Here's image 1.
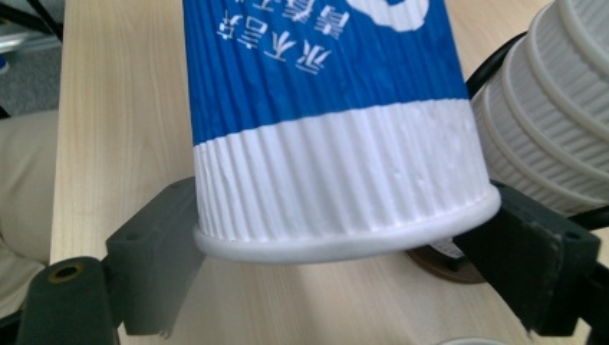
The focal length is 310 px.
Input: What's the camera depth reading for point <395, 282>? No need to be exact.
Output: 216 mm
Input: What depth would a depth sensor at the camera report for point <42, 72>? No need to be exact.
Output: 1064 mm
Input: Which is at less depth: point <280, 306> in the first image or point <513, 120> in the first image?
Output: point <513, 120> in the first image
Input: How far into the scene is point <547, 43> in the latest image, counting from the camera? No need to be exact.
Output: 105 mm
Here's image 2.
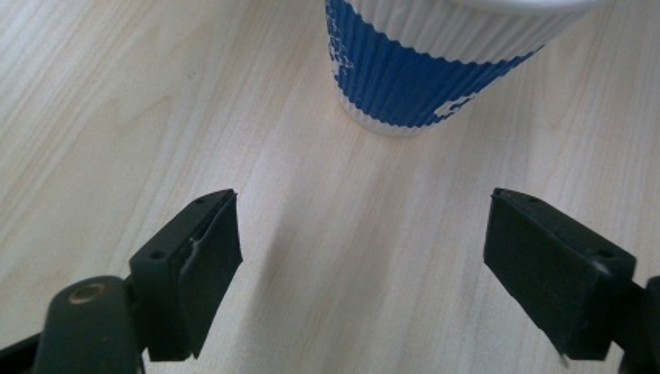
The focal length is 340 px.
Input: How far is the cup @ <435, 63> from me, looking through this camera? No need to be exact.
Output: 84 mm
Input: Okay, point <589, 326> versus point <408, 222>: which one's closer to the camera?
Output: point <589, 326>
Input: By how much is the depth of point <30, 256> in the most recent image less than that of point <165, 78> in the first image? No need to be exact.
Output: 159 mm
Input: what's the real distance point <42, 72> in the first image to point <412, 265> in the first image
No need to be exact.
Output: 1352 mm
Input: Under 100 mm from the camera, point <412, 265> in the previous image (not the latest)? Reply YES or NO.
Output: NO
